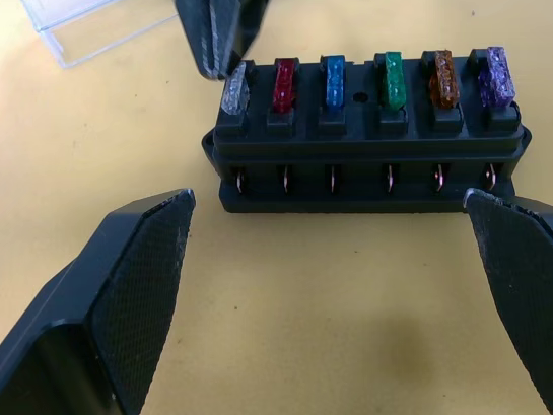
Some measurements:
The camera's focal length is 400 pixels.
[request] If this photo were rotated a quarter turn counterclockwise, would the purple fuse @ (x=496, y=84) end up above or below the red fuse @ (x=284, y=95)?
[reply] above
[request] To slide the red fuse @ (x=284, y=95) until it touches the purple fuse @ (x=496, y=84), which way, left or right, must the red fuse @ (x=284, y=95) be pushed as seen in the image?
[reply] right
